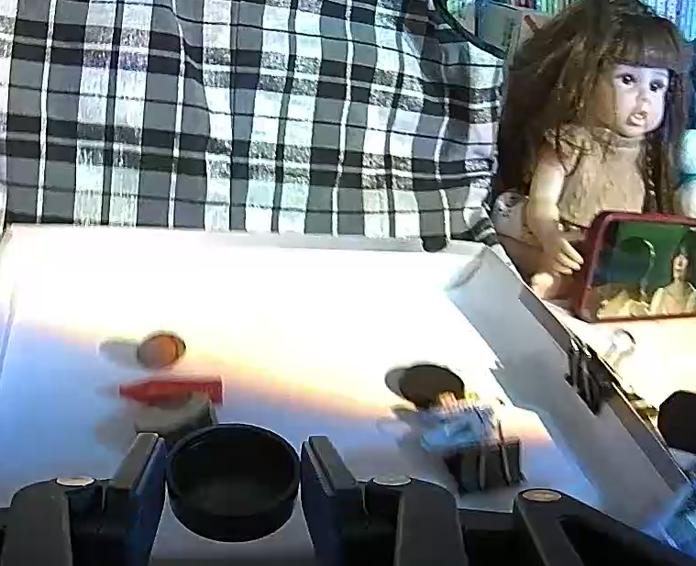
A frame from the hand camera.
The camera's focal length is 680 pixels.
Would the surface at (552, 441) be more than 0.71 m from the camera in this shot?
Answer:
No.
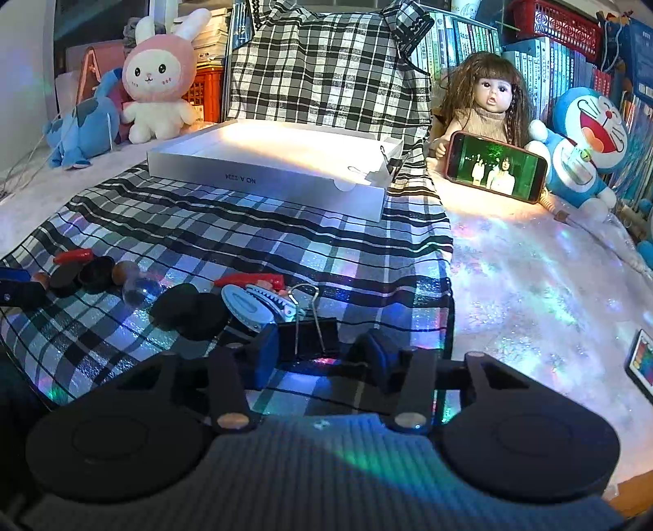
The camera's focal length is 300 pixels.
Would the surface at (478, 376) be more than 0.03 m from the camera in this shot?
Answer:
Yes.
